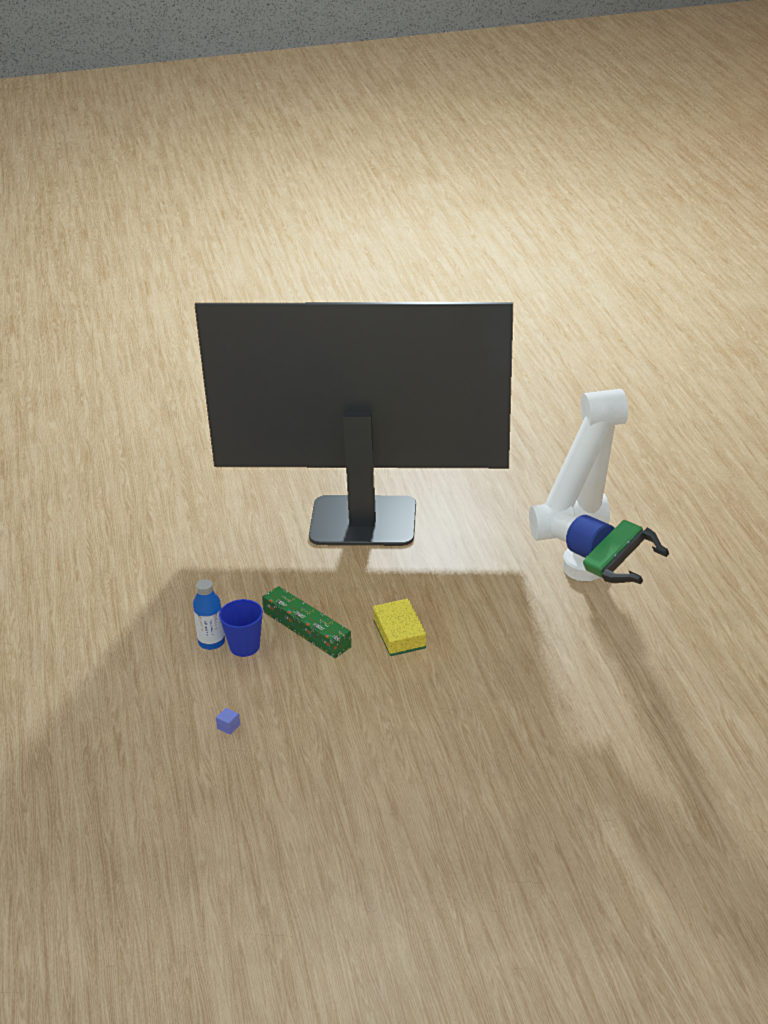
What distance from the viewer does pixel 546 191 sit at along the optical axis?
14.238ft

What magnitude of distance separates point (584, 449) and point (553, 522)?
142mm

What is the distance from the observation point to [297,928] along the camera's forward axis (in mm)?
2140

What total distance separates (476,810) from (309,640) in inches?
20.40

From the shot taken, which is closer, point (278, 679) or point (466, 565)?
point (278, 679)

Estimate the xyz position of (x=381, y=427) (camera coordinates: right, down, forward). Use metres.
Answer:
(-0.005, -0.170, 2.833)

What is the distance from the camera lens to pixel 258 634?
2626 millimetres

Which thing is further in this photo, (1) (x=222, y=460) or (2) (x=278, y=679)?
(1) (x=222, y=460)

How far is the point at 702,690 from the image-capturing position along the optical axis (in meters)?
2.53

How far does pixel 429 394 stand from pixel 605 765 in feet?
2.69

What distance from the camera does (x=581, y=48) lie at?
5.43 meters

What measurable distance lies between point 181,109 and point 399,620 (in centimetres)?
296.8

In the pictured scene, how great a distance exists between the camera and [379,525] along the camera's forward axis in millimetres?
2949

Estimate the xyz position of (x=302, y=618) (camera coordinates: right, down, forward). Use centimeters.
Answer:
(-15.4, 20.1, 266.4)

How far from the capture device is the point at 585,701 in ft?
8.27

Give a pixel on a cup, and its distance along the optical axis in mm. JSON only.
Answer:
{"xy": [242, 626], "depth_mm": 2586}

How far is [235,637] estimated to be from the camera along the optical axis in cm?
260.6

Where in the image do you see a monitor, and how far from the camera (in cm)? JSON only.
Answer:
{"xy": [358, 397], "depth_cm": 279.4}

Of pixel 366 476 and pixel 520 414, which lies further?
pixel 520 414
